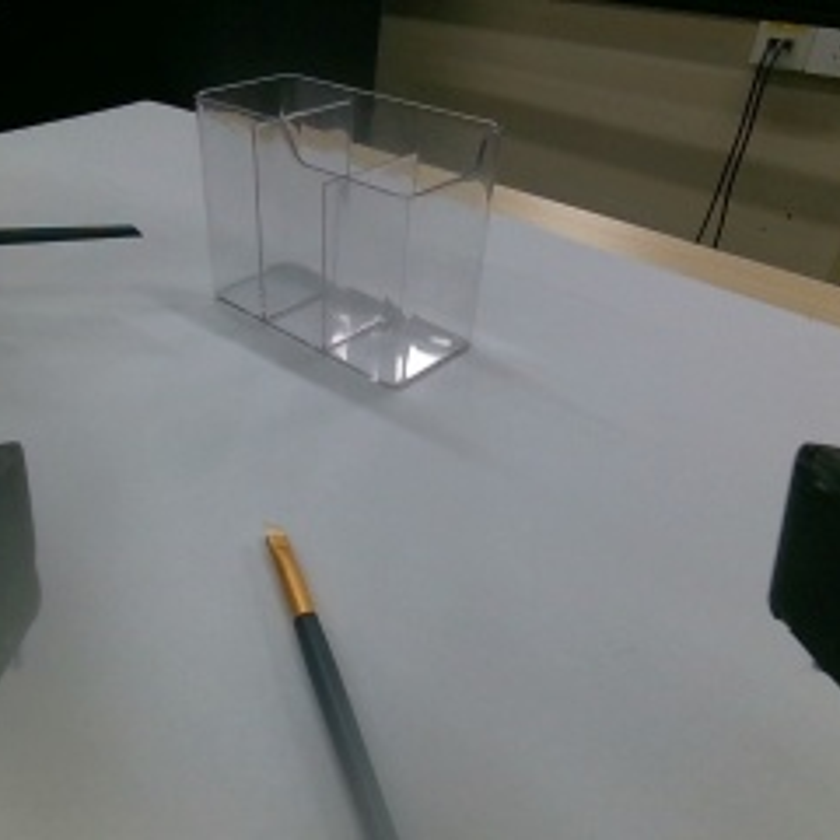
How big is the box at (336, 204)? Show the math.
Real size ≈ 11.9 cm
Edge pixels: (312, 349), (355, 90)
Size in pixels = √((355 − 312)² + (349 − 90)²) = 263 px
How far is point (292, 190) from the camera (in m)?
0.313
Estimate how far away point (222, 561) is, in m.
0.245
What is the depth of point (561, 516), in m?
0.262
